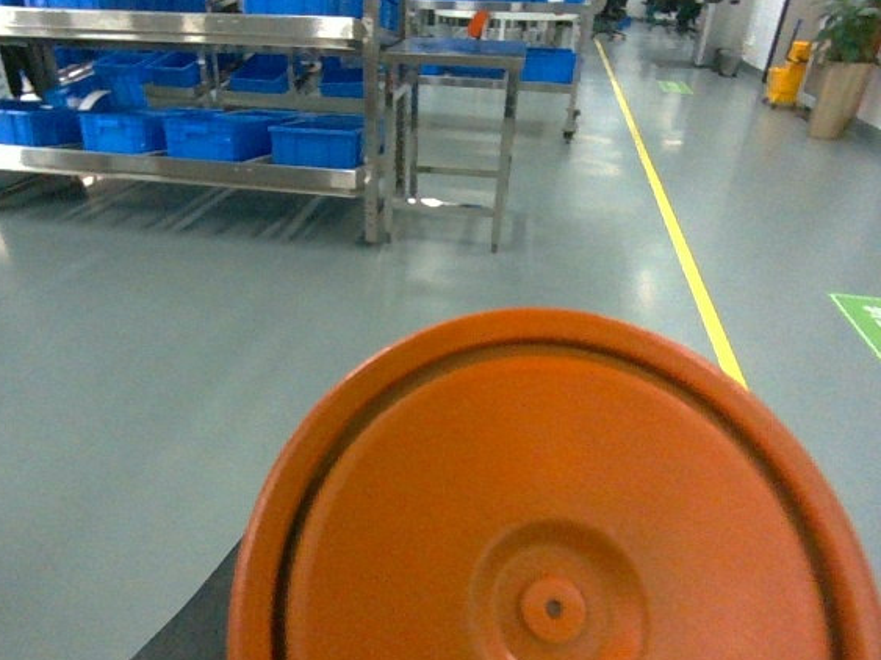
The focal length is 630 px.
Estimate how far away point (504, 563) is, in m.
0.08
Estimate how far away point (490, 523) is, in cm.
8.5
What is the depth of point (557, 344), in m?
0.09
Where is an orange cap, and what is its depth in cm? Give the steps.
Position in the image: (554, 523)
Edges: (258, 501), (837, 501)
Size in pixels = 837 − 258 = 579 px
Actual size ≈ 7.3 cm
Depth = focal length × actual size ÷ size in pixels = 630 × 7.3 ÷ 579 = 7.9 cm
